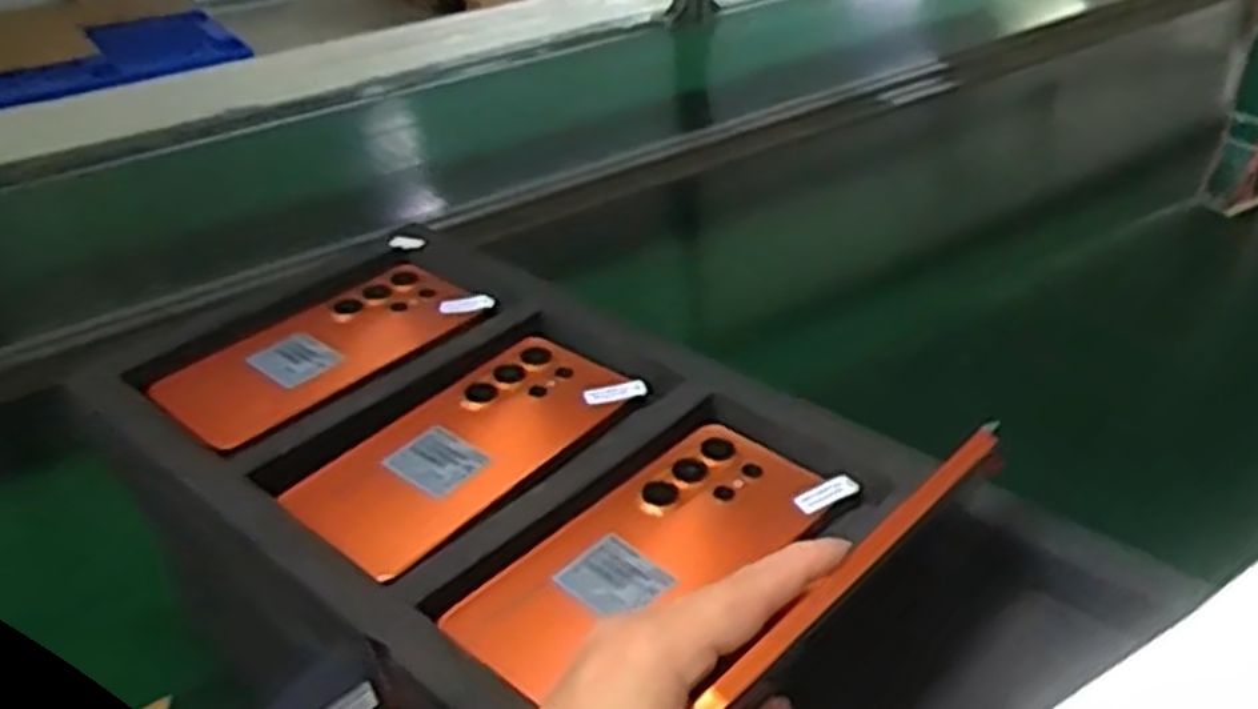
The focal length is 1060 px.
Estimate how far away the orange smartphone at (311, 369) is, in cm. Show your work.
Edge pixels: (179, 423), (455, 284)
Actual span across the line of sight: about 16.4 cm
Apparent span = sqrt((455 - 179)^2 + (423 - 284)^2) = 309 px
Depth = focal length * actual span / apparent span = 1060 * 16.4 / 309 = 56.3 cm
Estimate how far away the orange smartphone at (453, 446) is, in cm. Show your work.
Edge pixels: (325, 541), (595, 362)
Actual span across the line of sight: about 15.2 cm
Apparent span = sqrt((595 - 325)^2 + (541 - 362)^2) = 324 px
Depth = focal length * actual span / apparent span = 1060 * 15.2 / 324 = 49.7 cm
